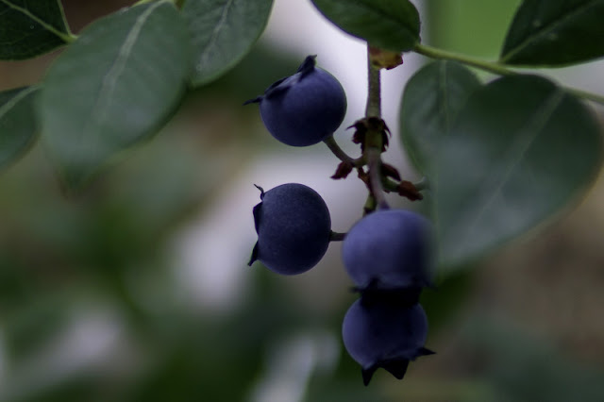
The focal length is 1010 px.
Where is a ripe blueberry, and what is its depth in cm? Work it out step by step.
Pixel: (303, 106)
Opposite edges: (266, 126), (341, 85)
Span in pixels = sqrt((341 - 266)**2 + (126 - 85)**2) = 85 px
True span ~ 1.3 cm
Depth = focal length * true span / span in pixels = 1010 * 1.3 / 85 = 15.4 cm
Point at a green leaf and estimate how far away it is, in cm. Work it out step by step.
Pixel: (432, 108)
Opposite edges: (411, 159), (453, 61)
Span in pixels = sqrt((453 - 411)**2 + (159 - 61)**2) = 107 px
True span ~ 1.7 cm
Depth = focal length * true span / span in pixels = 1010 * 1.7 / 107 = 16.0 cm
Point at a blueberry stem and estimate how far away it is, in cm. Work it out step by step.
Pixel: (375, 134)
Opposite edges: (367, 43), (378, 208)
Span in pixels = sqrt((378 - 367)**2 + (208 - 43)**2) = 165 px
True span ~ 2.4 cm
Depth = focal length * true span / span in pixels = 1010 * 2.4 / 165 = 14.7 cm
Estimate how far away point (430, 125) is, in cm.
16.2
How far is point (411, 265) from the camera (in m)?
0.131
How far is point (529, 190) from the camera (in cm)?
11.4
